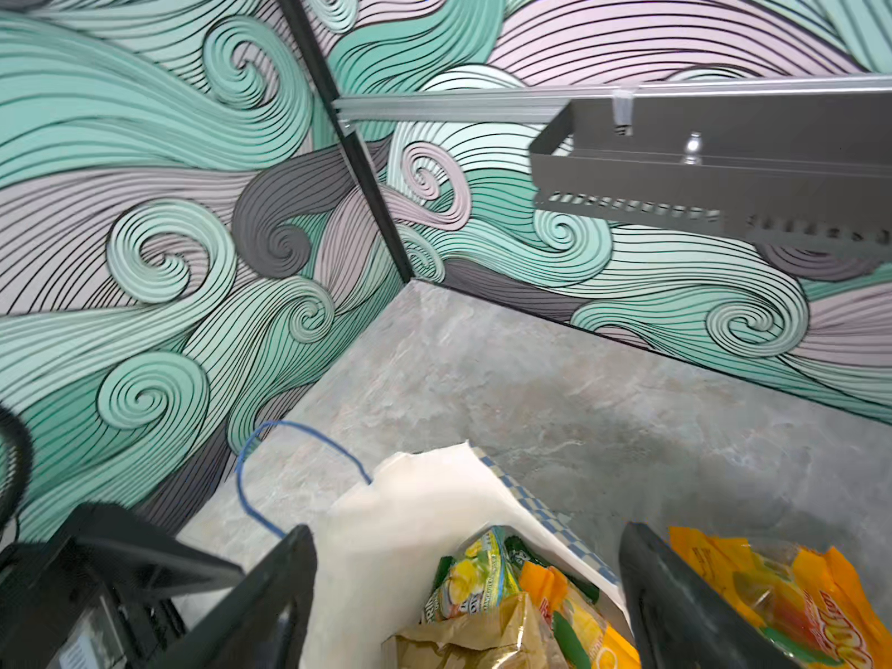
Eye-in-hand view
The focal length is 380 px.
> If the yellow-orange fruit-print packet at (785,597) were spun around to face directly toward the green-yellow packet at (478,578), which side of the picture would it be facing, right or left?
Left
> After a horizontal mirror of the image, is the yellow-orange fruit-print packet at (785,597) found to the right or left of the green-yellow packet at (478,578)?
Left
